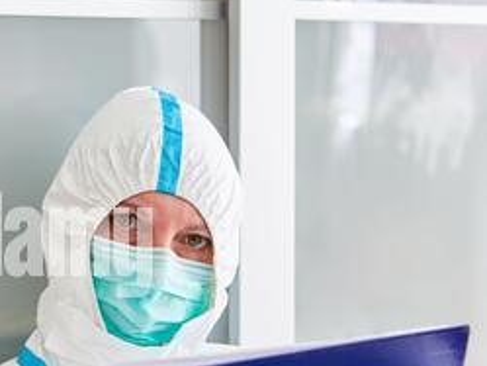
More than 0.8 m between the camera and the blue seam tape on hood @ column 171, row 143? Return a boolean.
true
What depth does the camera see the green surgical face mask at? Measure in metres. No need to be exact.
1.5
Between point column 448, row 302 and point column 69, row 316, which is further from where the shot was taken?
point column 448, row 302
From the camera, how far is point column 204, row 235? Measure in metres. No need to be exact.
1.5
If you measured straight from the protective suit hood @ column 94, row 190 to the green surgical face mask @ column 147, row 290 with a ruler, what would you get? Measure in metres. No need to be exact.
0.1
how far is point column 69, row 316 from the blue seam tape on hood @ column 171, row 143 in real life
Measure in metres. No need to be exact.
0.2
What's the camera depth reading for point column 274, row 200? Measure in metres. No need to be exact.
1.7
At what distance from the camera does the protective suit hood @ column 94, row 190 appear? Measure in metres. No need to be exact.
1.5
